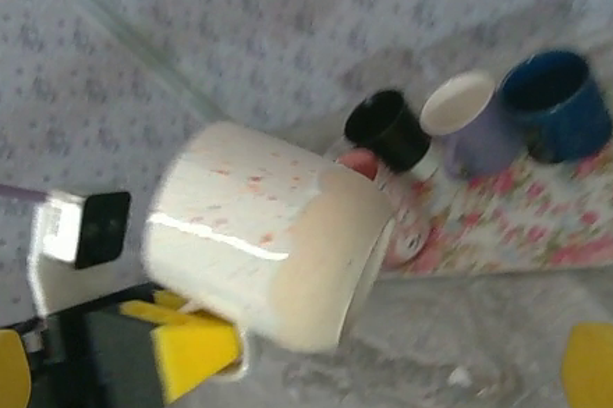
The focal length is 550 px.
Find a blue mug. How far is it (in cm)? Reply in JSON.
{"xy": [546, 116], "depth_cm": 50.2}
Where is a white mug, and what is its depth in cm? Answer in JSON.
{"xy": [265, 231], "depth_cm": 22.7}
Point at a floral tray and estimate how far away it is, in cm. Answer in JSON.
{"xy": [534, 216], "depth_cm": 54.4}
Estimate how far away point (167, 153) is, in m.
1.010
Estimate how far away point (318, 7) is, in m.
0.801
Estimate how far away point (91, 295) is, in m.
0.300
